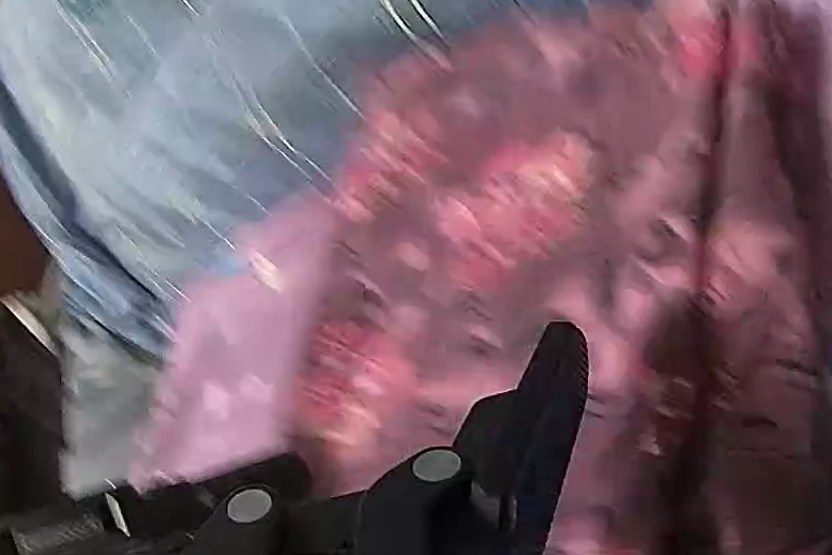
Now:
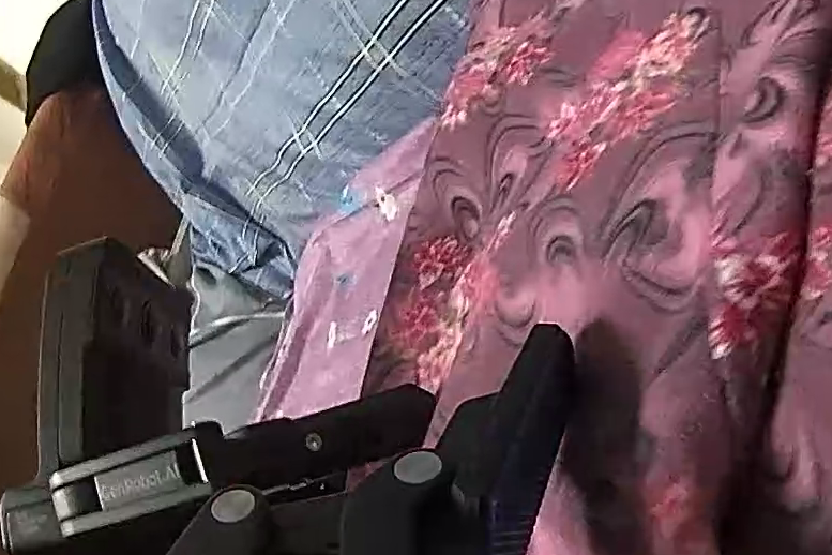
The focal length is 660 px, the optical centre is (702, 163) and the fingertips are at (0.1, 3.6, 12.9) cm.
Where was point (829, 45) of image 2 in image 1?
[708, 182]
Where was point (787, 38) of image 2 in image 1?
[672, 176]
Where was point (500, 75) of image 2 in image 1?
[396, 171]
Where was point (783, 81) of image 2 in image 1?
[673, 222]
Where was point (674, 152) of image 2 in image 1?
[573, 270]
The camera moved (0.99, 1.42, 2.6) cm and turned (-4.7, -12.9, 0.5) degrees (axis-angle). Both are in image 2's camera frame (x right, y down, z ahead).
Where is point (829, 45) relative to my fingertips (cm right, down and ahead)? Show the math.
Same point in image 1: (708, 182)
Lens distortion: small
With the camera's turn undone = (708, 182) rotated by (4.7, 12.9, -0.5) degrees = (860, 127)
Shift in y = 127 - 45 = 82 px
Pixels from centre = 127 - 163 = -36 px
Depth = (focal length * move down - pixels from centre * move ahead) / shift = (660 * 1.42 - (-36) * 2.6) / 82 = (937.2 - (-93.6)) / 82 = 1030.8 / 82 = 12.6 cm
Right of the camera = (x - centre x) * depth / focal length = (829 - 702) * 12.6 / 660 = 2.4 cm
Down from the camera = (y - centre y) * depth / focal length = (45 - 163) * 12.6 / 660 = -2.3 cm
Offset = (right, down, depth) - fingertips = (2.4, -2.3, 12.6) - (0.1, 3.6, 12.9) = (2.3, -5.9, -0.3) cm
Between the fingers? no
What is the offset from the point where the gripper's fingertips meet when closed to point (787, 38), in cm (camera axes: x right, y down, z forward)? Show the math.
Same point in image 1: (672, 176)
Lens distortion: small
With the camera's turn undone = (672, 176) rotated by (4.7, 12.9, -0.5) degrees = (822, 121)
Shift in y = 121 - 38 = 83 px
Pixels from centre = 121 - 163 = -42 px
Depth = (focal length * move down - pixels from centre * move ahead) / shift = (660 * 1.42 - (-42) * 2.6) / 83 = (937.2 - (-109.2)) / 83 = 1046.4 / 83 = 12.6 cm
Right of the camera = (x - centre x) * depth / focal length = (787 - 702) * 12.6 / 660 = 1.6 cm
Down from the camera = (y - centre y) * depth / focal length = (38 - 163) * 12.6 / 660 = -2.4 cm
Offset = (right, down, depth) - fingertips = (1.6, -2.4, 12.6) - (0.1, 3.6, 12.9) = (1.5, -6.0, -0.3) cm
Between the fingers? no
